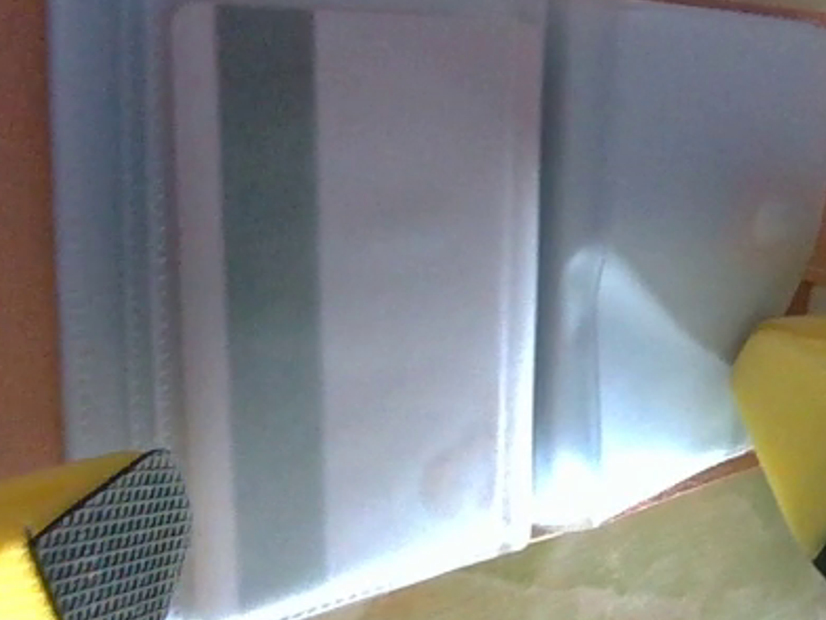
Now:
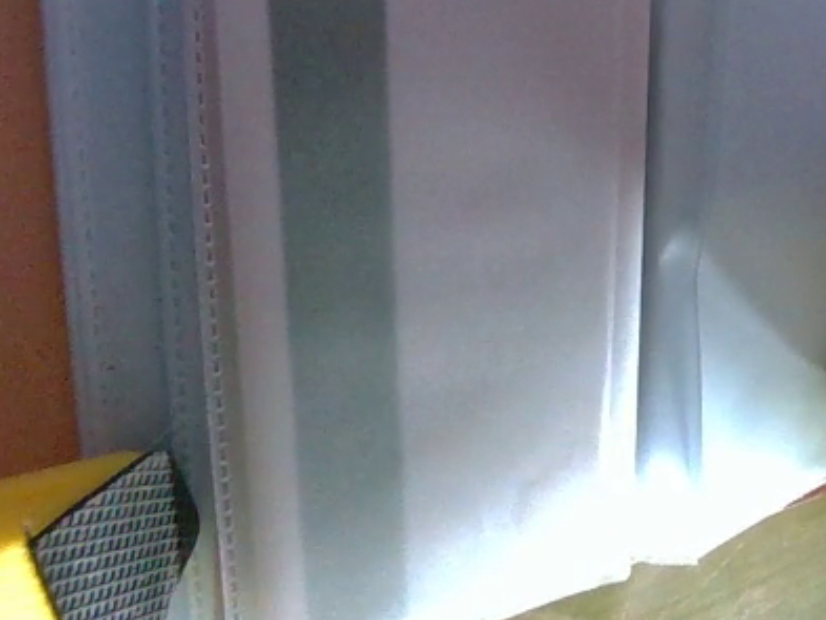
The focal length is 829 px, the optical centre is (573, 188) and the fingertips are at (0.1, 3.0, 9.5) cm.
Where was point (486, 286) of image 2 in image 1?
[399, 289]
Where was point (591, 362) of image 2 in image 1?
[491, 350]
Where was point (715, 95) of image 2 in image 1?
[613, 130]
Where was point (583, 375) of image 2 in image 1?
[484, 362]
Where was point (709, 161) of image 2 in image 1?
[608, 187]
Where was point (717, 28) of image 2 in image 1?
[616, 72]
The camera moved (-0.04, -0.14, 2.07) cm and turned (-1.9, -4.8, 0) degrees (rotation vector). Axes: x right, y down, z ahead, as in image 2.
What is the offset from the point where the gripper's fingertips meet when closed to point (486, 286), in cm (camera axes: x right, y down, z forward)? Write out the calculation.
In image 1: (399, 289)
Lens distortion: small
With the camera's turn undone = (399, 289) rotated by (1.9, 4.8, 0) degrees = (471, 260)
Disparity in y = 260 - 286 = -26 px
Pixels from centre = 260 - 188 = 72 px
Depth = (focal length * move down - pixels from centre * move ahead) / disparity = (829 * (-0.14) - 72 * 2.07) / (-26) = (-116.06 - 149.04) / (-26) = -265.1 / (-26) = 10.2 cm
Right of the camera = (x - centre x) * depth / focal length = (486 - 573) * 10.2 / 829 = -1.1 cm
Down from the camera = (y - centre y) * depth / focal length = (286 - 188) * 10.2 / 829 = 1.2 cm
Offset = (right, down, depth) - fingertips = (-1.1, 1.2, 10.2) - (0.1, 3.0, 9.5) = (-1.2, -1.8, 0.7) cm
Between the fingers? maybe
